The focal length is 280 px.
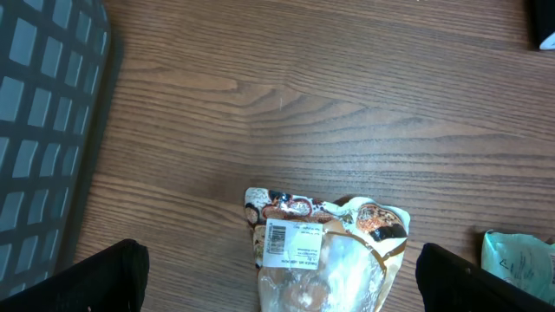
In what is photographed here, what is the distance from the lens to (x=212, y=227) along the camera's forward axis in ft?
0.907

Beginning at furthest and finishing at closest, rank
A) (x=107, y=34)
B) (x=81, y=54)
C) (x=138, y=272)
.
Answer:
(x=107, y=34), (x=81, y=54), (x=138, y=272)

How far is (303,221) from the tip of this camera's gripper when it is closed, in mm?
152

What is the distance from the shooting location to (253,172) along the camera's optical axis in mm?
278

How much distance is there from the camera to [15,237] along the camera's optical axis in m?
0.189

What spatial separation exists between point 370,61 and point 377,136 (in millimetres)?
75

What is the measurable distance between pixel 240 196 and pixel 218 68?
0.432 feet

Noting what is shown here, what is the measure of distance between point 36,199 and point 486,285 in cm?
26.3

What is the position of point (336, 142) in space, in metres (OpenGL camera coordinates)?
(0.056, 0.014, -0.276)

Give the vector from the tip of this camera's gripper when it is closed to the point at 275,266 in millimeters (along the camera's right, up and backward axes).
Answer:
(-2, -59, -141)

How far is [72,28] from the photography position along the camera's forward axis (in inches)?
7.89

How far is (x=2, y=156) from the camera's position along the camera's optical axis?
0.167 meters

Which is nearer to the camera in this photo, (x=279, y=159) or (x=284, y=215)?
(x=284, y=215)

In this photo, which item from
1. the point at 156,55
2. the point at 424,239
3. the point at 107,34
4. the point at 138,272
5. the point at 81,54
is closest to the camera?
the point at 138,272

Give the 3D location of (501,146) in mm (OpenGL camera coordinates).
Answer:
(214, 10, -267)

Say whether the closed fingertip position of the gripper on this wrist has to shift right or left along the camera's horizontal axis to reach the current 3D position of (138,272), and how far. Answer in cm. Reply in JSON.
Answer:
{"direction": "left", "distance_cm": 4.7}

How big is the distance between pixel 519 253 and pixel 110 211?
386 millimetres

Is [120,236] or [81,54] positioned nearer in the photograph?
[81,54]

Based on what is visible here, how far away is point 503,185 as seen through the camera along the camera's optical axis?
10.43 inches

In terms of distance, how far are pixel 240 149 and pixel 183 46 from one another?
123mm

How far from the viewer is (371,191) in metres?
0.271

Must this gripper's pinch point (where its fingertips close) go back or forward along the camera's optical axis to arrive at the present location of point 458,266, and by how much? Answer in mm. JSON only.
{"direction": "back", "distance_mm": 20}

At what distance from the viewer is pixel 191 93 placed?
0.938 feet

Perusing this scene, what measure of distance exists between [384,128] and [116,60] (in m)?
0.283

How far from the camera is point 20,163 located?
0.181 metres

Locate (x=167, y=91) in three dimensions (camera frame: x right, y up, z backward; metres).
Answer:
(-0.114, 0.067, -0.287)

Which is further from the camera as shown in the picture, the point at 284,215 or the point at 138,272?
the point at 284,215
